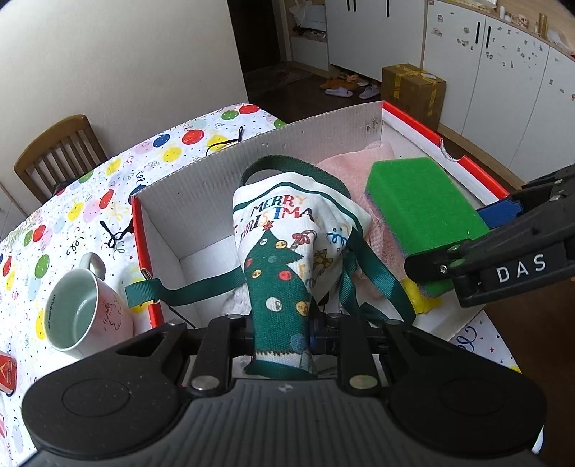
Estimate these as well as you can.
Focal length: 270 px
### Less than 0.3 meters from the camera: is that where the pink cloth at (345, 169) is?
Yep.

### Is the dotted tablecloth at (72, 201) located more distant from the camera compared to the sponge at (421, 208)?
Yep.

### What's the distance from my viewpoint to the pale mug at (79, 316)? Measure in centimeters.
22 centimeters.

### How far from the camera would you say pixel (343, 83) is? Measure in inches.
79 inches.

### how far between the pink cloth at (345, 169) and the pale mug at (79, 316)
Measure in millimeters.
310 millimeters.

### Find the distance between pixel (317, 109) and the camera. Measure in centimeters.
184 centimeters.

